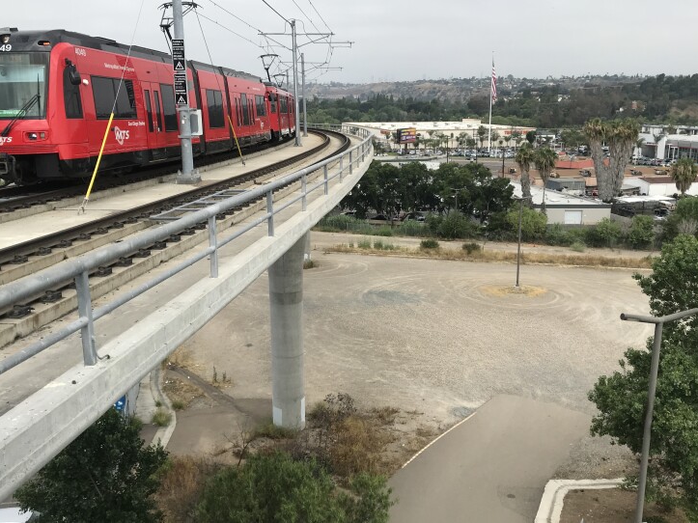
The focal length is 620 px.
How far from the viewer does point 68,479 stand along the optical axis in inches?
476

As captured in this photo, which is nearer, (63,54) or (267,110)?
(63,54)

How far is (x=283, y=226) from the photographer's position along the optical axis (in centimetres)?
1132

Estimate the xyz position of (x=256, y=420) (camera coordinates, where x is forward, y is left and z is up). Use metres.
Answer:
(20.93, 3.12, -5.35)

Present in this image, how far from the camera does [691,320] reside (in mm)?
14229

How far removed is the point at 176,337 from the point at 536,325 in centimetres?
2717

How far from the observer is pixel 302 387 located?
65.5 feet

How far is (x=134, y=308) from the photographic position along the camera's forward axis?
6.84 metres

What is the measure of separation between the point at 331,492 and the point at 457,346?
50.8 ft

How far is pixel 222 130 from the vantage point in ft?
79.5

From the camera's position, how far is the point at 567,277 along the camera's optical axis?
41747mm

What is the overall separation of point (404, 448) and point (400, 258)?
97.0 ft

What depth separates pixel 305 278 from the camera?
4025 cm

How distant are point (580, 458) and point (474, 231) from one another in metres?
40.3

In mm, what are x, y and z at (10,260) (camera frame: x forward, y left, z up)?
(7807, 4227, 18)

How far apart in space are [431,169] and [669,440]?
57.8m

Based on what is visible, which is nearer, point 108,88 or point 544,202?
point 108,88

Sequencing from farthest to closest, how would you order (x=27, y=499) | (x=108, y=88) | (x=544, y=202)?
1. (x=544, y=202)
2. (x=108, y=88)
3. (x=27, y=499)

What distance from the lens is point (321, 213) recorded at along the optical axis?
1387 cm

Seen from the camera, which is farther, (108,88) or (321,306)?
(321,306)

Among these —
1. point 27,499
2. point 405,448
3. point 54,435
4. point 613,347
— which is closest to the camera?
point 54,435

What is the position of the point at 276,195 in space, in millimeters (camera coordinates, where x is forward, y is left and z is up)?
(16040, 1869, 1711)

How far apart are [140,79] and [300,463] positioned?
429 inches
